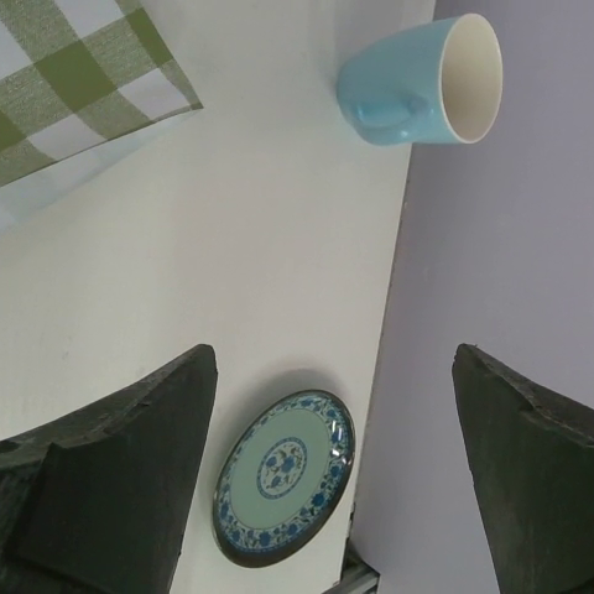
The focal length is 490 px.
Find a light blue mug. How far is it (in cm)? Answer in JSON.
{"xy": [427, 83], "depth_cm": 30.6}
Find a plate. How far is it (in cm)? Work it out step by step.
Location: (284, 477)
Opposite edges: (230, 559), (337, 398)
Apparent span = √((337 - 230)² + (559 - 398)²) = 193 px
Actual span ≈ 15.0 cm
Distance from the camera = focal length × actual span / apparent span = 490 × 15.0 / 193 = 38.1 cm
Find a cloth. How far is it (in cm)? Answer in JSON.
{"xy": [47, 79], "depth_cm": 24.1}
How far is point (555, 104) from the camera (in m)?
0.42
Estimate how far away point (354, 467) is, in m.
0.50
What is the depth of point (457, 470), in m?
0.48
